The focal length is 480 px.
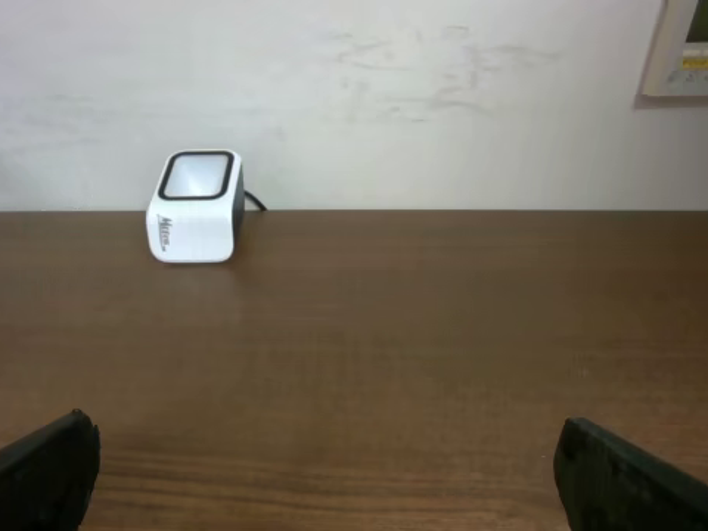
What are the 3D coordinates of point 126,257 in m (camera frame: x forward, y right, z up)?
(0.512, -0.251, 0.009)

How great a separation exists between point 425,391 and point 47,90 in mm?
559

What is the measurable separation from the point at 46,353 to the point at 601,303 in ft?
1.57

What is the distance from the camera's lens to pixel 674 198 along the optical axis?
2.053 feet

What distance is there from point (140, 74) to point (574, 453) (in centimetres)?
59.9

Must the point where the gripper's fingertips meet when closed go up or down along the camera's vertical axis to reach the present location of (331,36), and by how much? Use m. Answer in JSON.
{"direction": "up", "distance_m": 0.289}

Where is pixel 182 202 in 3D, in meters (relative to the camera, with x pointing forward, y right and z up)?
(0.481, -0.177, 0.064)

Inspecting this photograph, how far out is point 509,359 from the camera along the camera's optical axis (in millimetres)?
376

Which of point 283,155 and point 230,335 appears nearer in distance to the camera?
point 230,335

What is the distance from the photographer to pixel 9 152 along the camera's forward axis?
1.934 ft

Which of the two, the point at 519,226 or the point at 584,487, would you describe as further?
the point at 519,226

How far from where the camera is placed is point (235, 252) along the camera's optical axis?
1.720ft

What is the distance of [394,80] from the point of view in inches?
21.74

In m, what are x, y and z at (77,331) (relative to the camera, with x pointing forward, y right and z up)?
(0.397, -0.238, -0.057)

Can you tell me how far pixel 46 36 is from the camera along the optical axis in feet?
1.72

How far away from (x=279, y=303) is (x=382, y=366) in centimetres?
12.5

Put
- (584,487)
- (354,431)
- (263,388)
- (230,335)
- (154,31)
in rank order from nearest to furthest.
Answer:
(584,487)
(354,431)
(263,388)
(230,335)
(154,31)

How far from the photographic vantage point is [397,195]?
24.52 inches

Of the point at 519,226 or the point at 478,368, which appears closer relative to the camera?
the point at 478,368

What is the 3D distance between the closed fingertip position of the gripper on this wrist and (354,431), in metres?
0.23

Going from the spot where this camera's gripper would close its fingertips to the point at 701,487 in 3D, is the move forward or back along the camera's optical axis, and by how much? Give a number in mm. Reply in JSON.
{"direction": "back", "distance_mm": 26}

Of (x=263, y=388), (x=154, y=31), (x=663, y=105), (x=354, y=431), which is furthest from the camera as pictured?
(x=663, y=105)

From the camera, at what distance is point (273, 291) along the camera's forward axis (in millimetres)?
455

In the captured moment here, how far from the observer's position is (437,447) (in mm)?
301

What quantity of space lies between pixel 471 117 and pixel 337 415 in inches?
15.85

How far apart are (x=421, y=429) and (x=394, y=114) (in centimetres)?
38.5

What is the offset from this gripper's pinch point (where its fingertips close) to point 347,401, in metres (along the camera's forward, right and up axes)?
(0.239, 0.001, -0.060)
